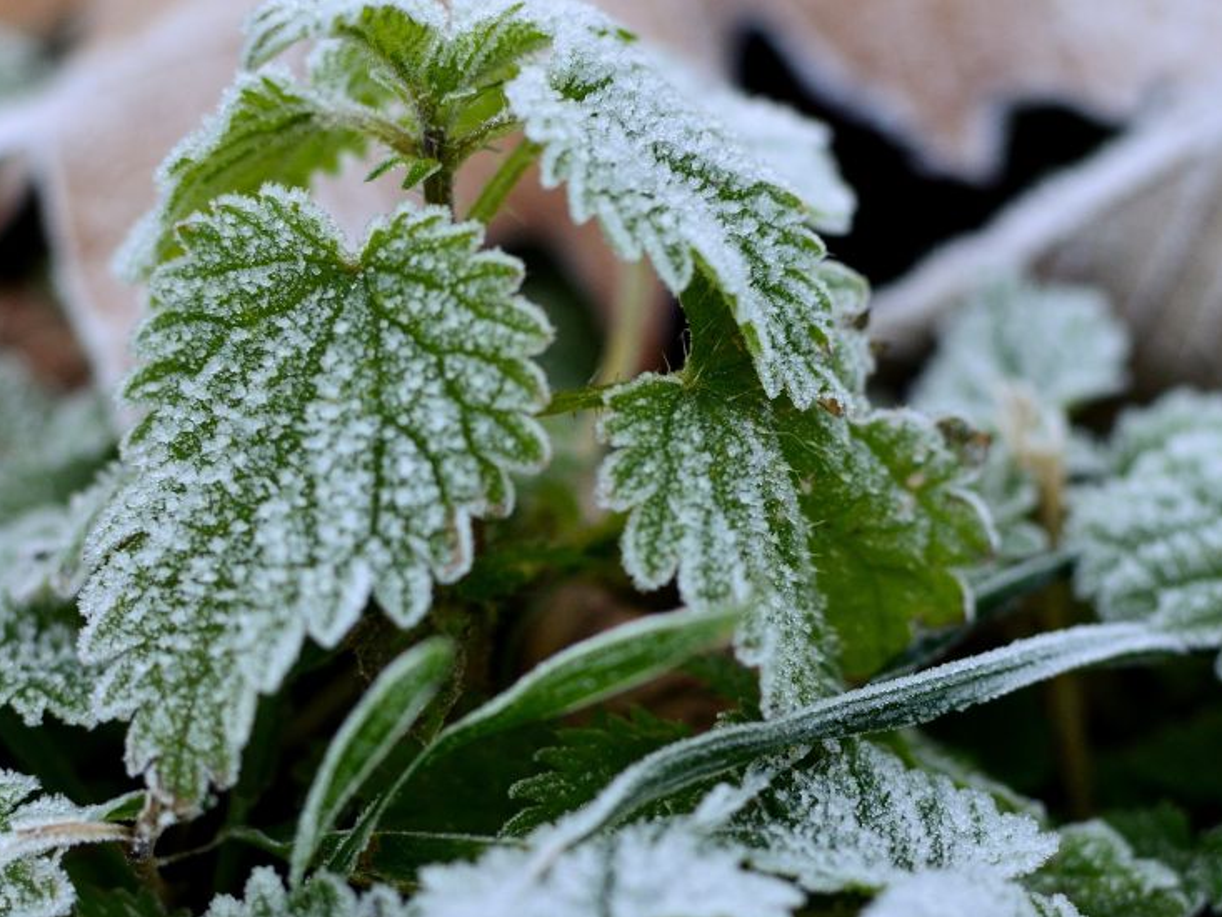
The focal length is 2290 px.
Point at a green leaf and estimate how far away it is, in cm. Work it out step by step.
Position in the image: (856, 719)
Opposite edges: (550, 834), (1174, 642)
Span in the image = sqrt((1174 - 550)^2 + (834 - 642)^2) = 653 px
True span: about 4.2 cm
Distance = focal length * true span / span in the image = 2290 * 4.2 / 653 = 14.7 cm
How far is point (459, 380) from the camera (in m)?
0.139
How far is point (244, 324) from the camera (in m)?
0.142
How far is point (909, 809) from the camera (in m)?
0.142
